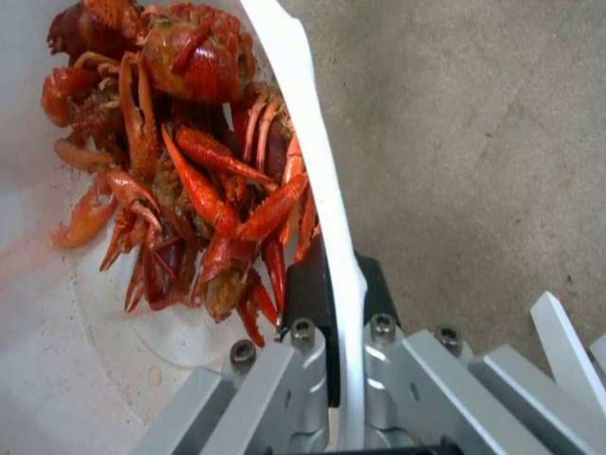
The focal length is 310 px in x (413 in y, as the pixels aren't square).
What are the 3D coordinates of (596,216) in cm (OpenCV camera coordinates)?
(58.6, -2.0, 60.7)

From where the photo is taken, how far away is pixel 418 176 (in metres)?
0.70

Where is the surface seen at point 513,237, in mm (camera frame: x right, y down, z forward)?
(451, 13, 651)

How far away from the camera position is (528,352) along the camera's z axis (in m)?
0.66

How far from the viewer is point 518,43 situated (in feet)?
1.95

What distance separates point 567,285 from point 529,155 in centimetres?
22.4

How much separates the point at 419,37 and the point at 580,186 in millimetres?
393

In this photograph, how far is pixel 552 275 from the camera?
2.101 feet

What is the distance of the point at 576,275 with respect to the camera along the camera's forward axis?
0.63m

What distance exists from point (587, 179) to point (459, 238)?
0.24 meters

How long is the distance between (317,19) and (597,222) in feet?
2.19

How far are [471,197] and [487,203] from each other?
3.3 cm

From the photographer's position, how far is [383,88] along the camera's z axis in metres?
0.69

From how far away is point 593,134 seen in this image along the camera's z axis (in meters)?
0.58

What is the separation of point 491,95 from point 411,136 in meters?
0.17

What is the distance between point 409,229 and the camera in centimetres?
73.3

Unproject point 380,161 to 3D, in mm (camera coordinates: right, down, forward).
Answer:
(186, -121, 729)

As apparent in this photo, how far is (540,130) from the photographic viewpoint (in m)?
0.61
